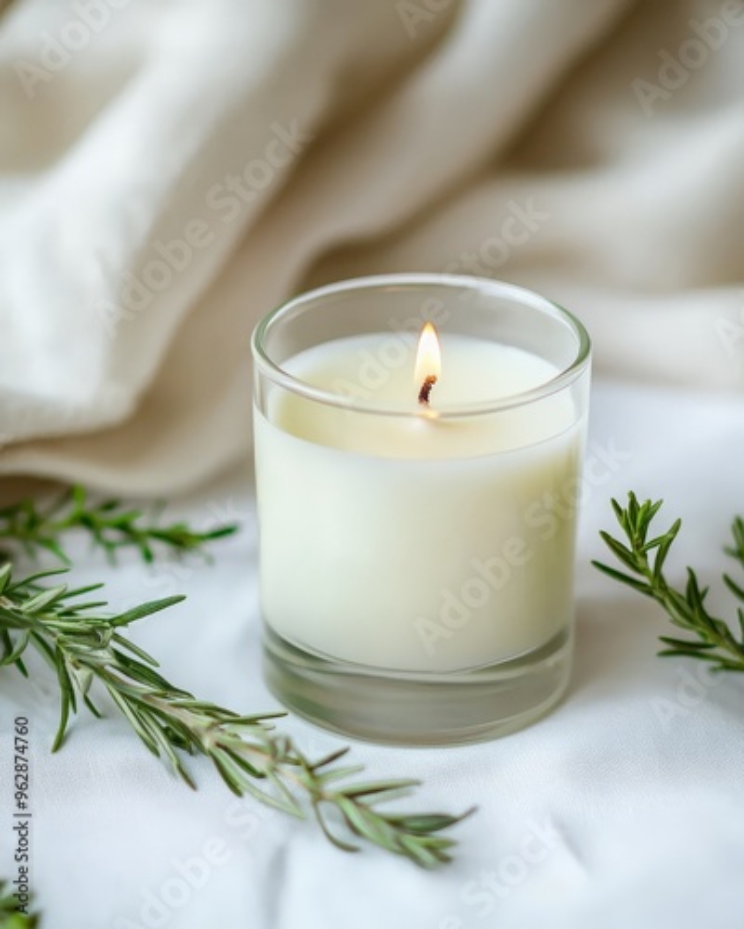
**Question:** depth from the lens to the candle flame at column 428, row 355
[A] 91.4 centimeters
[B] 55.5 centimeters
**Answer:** B

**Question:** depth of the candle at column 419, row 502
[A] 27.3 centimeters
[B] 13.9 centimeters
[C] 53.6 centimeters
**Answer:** C

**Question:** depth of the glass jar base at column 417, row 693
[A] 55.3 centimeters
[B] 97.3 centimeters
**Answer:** A

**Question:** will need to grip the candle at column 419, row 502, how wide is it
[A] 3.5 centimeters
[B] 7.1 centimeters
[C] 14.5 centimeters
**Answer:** B

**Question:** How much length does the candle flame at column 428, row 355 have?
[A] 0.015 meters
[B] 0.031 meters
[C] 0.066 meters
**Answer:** A

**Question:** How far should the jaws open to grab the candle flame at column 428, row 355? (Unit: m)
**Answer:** 0.005 meters

